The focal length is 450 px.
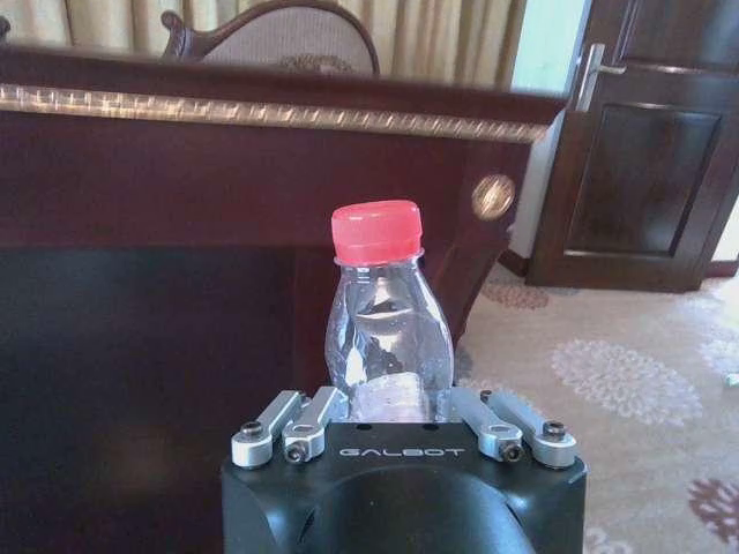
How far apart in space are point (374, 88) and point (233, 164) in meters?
0.13

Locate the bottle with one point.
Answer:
(387,317)

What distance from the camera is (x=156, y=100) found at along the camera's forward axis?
344mm

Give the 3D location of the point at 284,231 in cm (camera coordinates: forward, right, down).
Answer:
(41.8, -7.4, -4.5)

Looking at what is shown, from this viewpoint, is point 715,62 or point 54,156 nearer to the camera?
point 54,156

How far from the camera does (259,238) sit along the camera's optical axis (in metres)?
0.41

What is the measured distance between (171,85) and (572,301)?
6.435 feet

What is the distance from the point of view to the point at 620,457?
1.14 metres

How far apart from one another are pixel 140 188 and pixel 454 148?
10.90 inches

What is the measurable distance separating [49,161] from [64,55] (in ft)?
0.26

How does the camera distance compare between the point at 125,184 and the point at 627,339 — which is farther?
the point at 627,339

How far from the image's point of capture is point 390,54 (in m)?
2.41

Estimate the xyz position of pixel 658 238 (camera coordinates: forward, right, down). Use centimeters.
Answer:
(204.3, 134.2, -19.0)

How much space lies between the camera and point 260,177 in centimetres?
39.0

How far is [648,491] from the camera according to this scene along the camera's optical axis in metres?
1.05

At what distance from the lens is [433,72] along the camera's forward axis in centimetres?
246.0

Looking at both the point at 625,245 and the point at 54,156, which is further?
the point at 625,245

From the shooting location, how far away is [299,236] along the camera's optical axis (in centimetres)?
42.4
